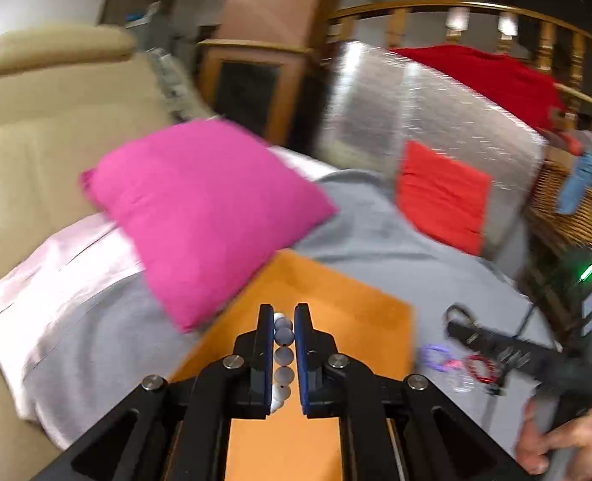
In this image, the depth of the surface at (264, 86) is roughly 83.4 cm.
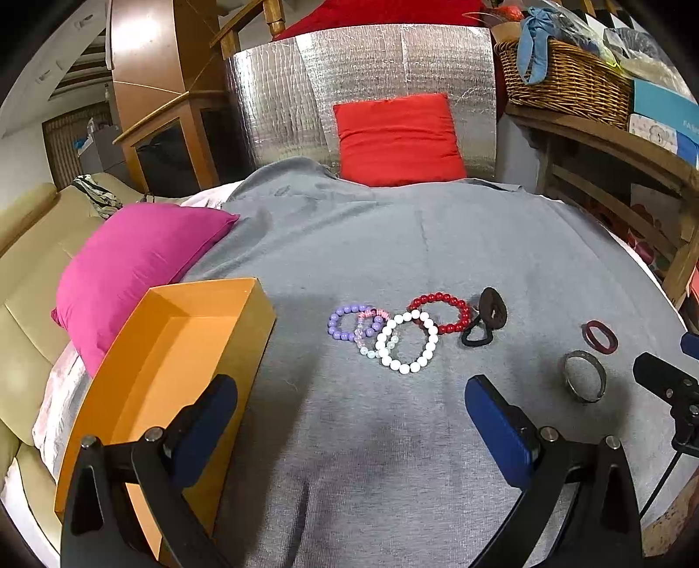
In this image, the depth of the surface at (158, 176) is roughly 78.8 cm.
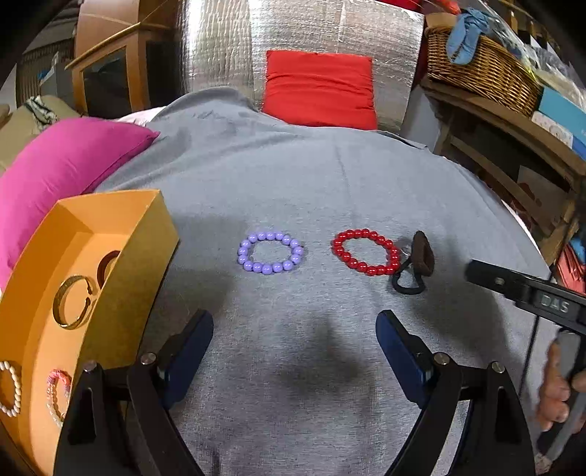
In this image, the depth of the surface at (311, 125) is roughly 63.0 cm.
